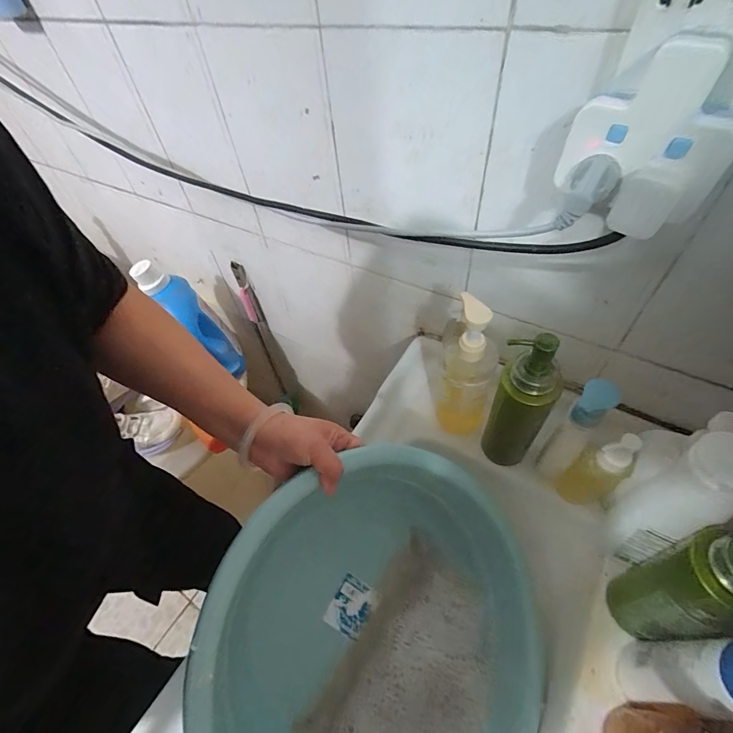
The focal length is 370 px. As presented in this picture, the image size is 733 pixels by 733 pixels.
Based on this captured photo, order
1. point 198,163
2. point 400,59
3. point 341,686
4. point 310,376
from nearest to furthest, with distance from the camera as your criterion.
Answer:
point 400,59 < point 341,686 < point 198,163 < point 310,376

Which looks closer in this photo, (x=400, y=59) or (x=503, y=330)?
(x=400, y=59)

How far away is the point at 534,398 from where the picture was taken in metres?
0.377

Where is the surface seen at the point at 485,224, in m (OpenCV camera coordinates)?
(0.146, -0.174, 0.456)

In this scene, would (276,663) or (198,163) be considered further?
(198,163)

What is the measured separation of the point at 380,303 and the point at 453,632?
48.6 centimetres

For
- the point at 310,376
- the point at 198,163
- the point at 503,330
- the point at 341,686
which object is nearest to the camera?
the point at 341,686

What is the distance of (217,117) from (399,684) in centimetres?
79.5

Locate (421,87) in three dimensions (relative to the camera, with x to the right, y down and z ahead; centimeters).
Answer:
(5.7, -28.9, 38.5)

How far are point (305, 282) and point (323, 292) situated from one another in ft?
0.145

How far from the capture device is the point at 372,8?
400 millimetres

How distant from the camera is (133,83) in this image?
1.992 feet

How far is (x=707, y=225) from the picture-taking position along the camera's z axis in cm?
33.1

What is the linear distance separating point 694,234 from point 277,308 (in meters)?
0.745

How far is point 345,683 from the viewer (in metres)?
0.421

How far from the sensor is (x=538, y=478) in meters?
0.497

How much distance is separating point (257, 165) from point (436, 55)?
0.340m

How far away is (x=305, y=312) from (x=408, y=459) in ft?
1.663

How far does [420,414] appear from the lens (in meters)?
0.594

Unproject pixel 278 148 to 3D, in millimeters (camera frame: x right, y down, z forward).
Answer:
(-130, -323, 551)

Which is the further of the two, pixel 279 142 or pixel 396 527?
pixel 279 142

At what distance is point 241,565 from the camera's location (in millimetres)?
333

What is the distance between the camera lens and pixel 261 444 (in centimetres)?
36.1
